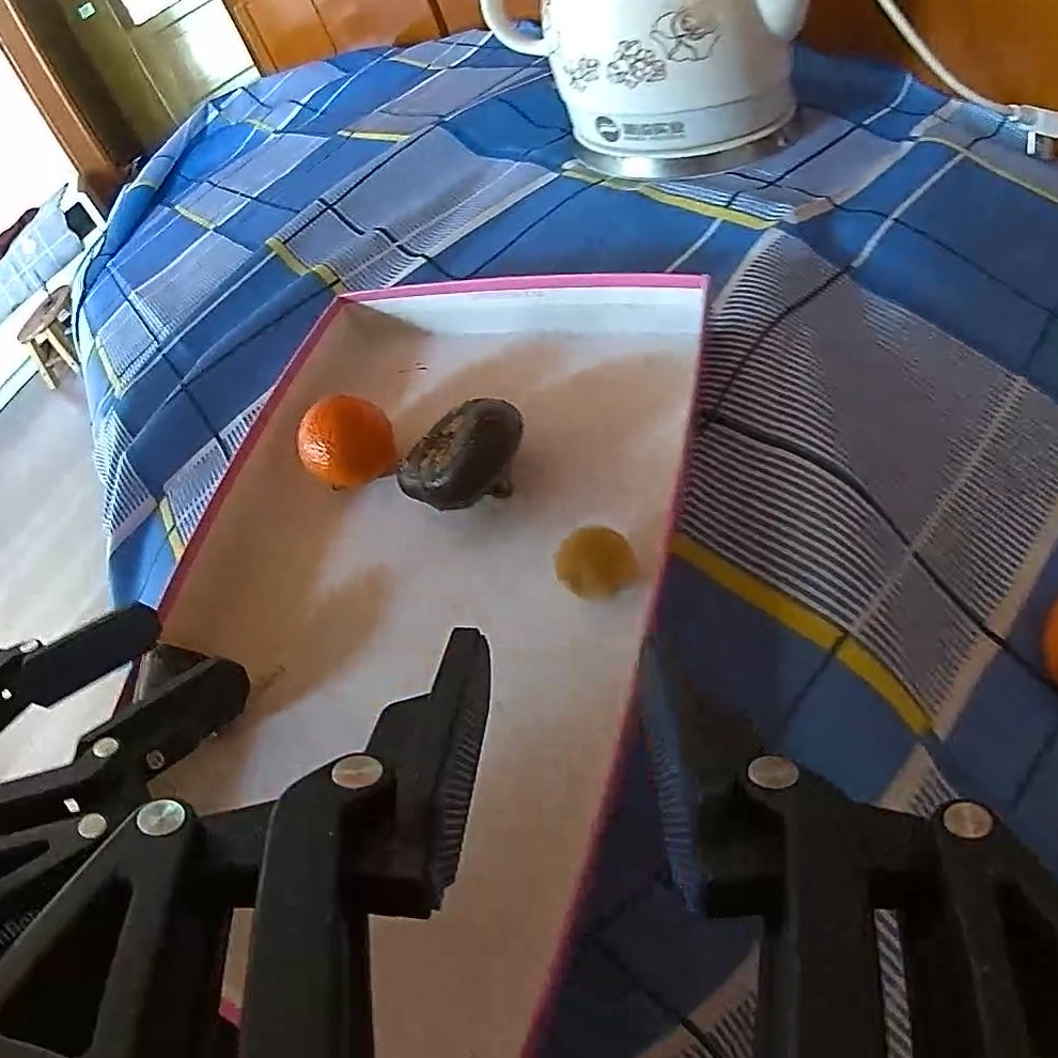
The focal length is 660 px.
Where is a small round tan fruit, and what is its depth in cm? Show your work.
Pixel: (591, 562)
Edge pixels: (562, 583), (627, 540)
Size in the image = √((627 - 562)² + (583 - 540)²) = 78 px
Real size ≈ 2.5 cm
Distance from the camera = focal length · real size / size in the image = 660 · 2.5 / 78 = 21.2 cm
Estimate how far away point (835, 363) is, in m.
0.236
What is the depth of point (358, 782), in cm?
7.3
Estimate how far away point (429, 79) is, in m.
0.615
